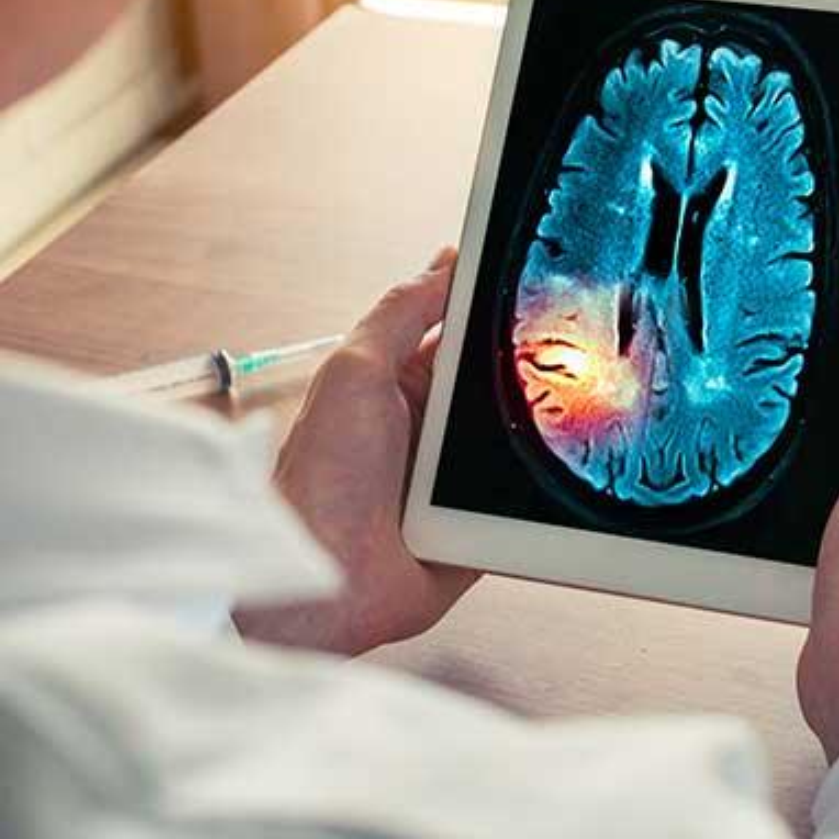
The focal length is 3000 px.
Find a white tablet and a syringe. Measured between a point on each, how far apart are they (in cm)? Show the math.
White tablet: at (681, 266), depth ≈ 114.5 cm
Syringe: at (214, 370), depth ≈ 123.9 cm
Difference across the image ≈ 19.8 cm
Depth difference = 123.9 - 114.5 = 9.4 cm
Total distance = √(difference across the image² + depth difference²) = √(19.8² + 9.4²) = 21.9 cm
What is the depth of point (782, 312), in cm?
112.6
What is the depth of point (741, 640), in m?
1.121
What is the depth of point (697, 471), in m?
1.121
